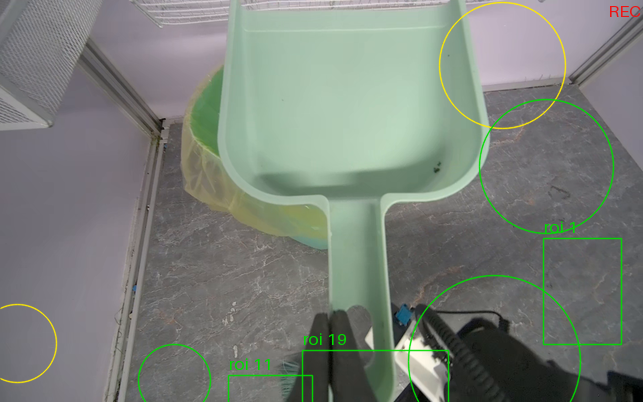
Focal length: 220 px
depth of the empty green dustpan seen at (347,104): 15.1 centimeters
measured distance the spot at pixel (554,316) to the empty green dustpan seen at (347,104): 53.8 centimeters
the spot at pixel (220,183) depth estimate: 22.2 centimeters
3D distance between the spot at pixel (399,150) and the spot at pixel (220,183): 17.0 centimeters
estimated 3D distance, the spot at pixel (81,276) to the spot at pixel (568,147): 104.3 centimeters
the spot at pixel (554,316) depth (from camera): 40.6 centimeters
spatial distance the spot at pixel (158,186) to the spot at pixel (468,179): 57.7 centimeters
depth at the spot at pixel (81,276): 37.5 centimeters
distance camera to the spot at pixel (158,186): 49.1 centimeters
